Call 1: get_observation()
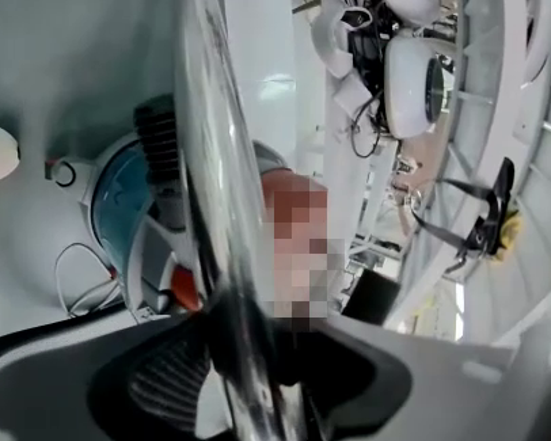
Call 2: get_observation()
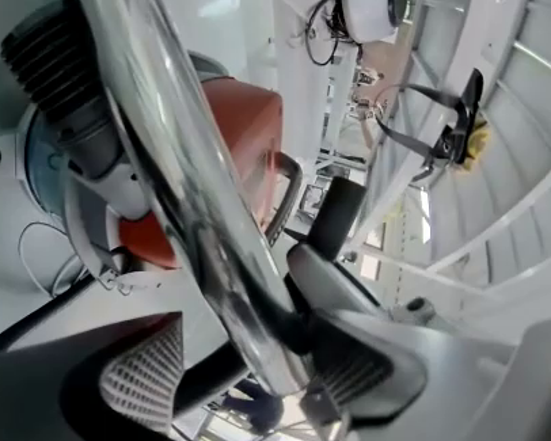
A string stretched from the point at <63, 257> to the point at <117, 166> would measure 0.501m.
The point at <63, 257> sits 0.338m from the camera.
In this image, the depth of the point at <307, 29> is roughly 0.354m.
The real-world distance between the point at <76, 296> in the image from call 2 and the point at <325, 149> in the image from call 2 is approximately 1.500m.
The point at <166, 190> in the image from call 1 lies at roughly 0.125m from the camera.
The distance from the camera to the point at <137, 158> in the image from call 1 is 0.281m.
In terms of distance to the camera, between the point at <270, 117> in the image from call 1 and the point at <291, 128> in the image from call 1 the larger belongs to the point at <291, 128> in the image from call 1.
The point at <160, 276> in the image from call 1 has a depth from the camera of 0.172m.
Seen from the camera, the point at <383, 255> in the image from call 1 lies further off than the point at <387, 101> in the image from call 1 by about 0.887m.
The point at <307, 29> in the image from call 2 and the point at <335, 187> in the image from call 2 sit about 0.447m from each other.
